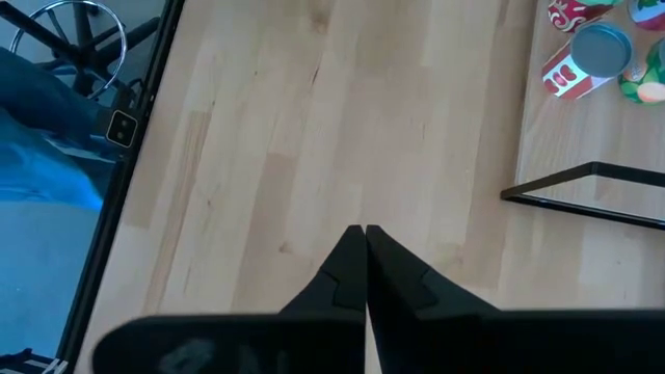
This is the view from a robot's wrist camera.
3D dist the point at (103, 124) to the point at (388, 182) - 15 in
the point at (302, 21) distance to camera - 20 in
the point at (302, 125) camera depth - 19 in
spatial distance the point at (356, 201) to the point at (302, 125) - 5 in
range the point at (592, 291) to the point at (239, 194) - 18 in
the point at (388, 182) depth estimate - 18 in
